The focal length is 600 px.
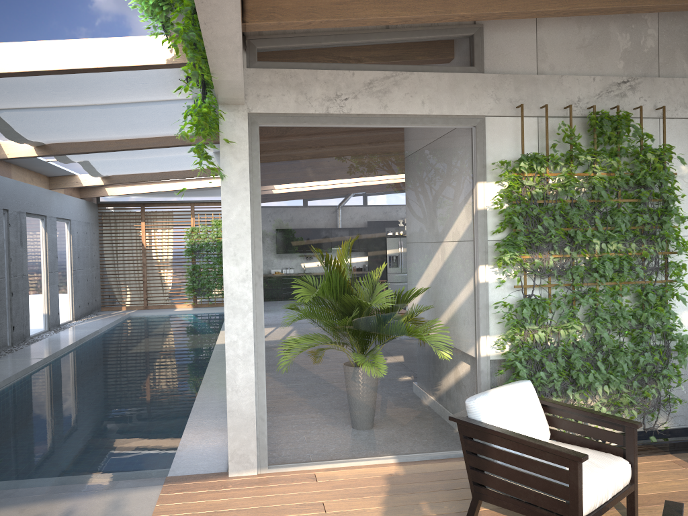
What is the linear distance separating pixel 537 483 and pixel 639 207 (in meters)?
2.58

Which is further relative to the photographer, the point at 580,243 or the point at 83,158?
the point at 83,158

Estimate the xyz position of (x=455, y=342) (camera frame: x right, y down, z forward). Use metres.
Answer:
(0.87, 0.66, 4.66)

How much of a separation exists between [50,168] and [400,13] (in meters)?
10.3

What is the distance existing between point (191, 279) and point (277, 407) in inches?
527

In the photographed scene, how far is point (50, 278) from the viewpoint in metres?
12.8

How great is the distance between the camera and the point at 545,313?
4544mm

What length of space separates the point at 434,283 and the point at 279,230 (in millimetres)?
1260

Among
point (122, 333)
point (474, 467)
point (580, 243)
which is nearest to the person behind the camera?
point (474, 467)

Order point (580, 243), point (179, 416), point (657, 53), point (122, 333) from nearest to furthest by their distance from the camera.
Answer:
point (580, 243), point (657, 53), point (179, 416), point (122, 333)

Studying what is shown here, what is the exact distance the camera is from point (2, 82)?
6.00 m

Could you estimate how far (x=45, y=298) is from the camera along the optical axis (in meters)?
12.7

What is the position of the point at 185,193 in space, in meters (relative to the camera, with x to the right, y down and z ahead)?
(-4.63, -1.87, 17.36)

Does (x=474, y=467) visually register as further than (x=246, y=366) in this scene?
No

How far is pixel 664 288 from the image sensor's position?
4724 millimetres

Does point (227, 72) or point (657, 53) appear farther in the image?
point (657, 53)

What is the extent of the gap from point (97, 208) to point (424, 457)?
49.0 ft

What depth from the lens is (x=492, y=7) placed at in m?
4.08

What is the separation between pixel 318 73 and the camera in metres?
4.40

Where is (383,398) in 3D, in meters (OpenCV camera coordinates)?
(0.30, 1.08, 4.58)

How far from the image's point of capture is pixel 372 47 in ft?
14.8

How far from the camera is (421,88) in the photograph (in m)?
4.53

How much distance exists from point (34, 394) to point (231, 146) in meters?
5.04
